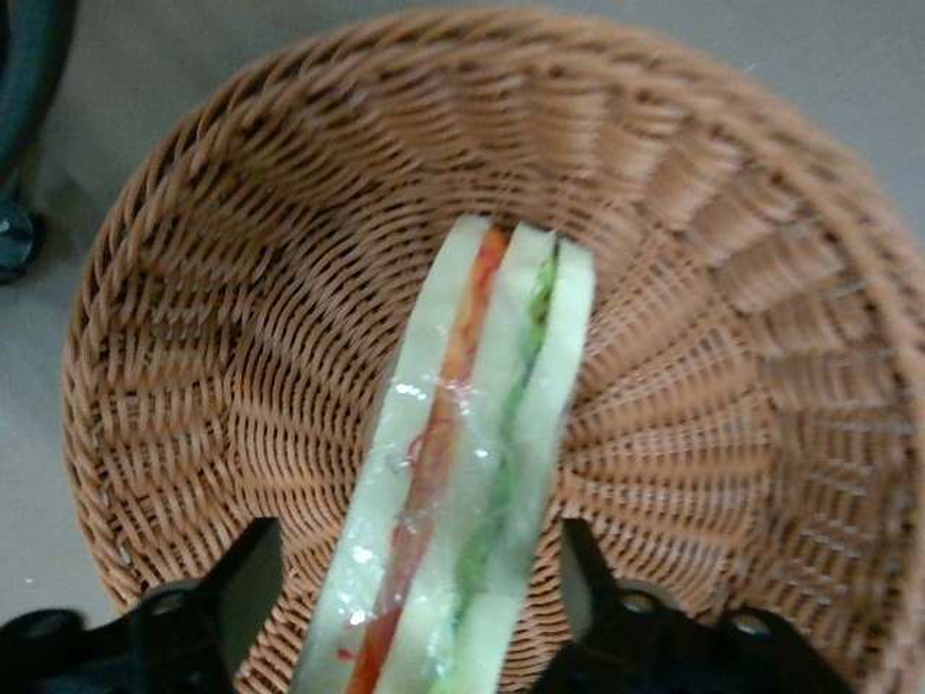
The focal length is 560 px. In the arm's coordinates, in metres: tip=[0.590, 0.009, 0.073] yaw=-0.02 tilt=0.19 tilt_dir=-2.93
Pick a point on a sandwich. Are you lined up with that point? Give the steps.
Sandwich: pixel (469, 477)
Where the gripper would land: (424, 534)
Gap right in the image ≈ 0.016 m
Gap up in the image ≈ 0.026 m
Image right, in the arm's axes = (cos(yaw), sin(yaw)) = (cos(-0.02), sin(-0.02)) = (1.000, -0.020)
Image up, in the arm's axes = (-sin(yaw), cos(yaw)) = (0.020, 1.000)
Move = gap right × image right + gap up × image up = 0.016 × (1.000, -0.020) + 0.026 × (0.020, 1.000) = (0.017, 0.026) m
New position = tip + move = (0.590, 0.009) + (0.017, 0.026) = (0.607, 0.035) m
Length of the move = √(0.017² + 0.026²) = 0.031 m
Lined up (within 0.02 m)? 0.031 ≥ 0.02, so no
